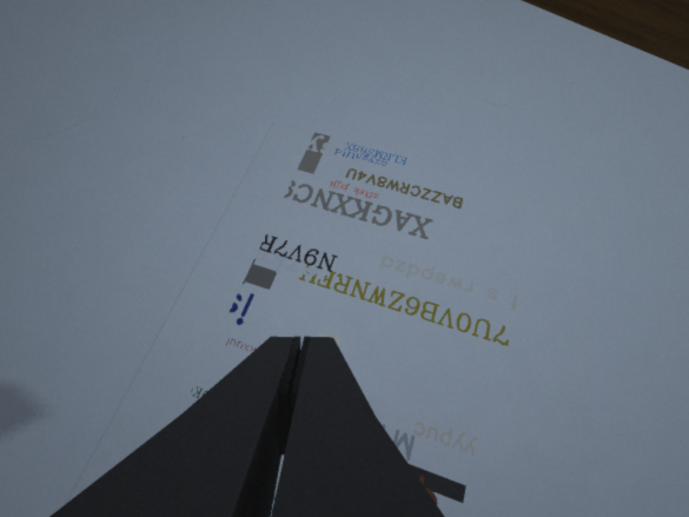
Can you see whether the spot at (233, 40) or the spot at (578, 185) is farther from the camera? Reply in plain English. The spot at (233, 40), I'd say.
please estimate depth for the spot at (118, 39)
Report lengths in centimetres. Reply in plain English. Somewhere near 28.4 cm.
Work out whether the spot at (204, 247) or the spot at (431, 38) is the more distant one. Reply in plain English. I'd go with the spot at (431, 38).
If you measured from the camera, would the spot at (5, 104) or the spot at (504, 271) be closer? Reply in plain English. The spot at (504, 271) is nearer the lens.
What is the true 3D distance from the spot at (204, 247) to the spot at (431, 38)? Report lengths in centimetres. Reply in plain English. Close to 22.9 cm.
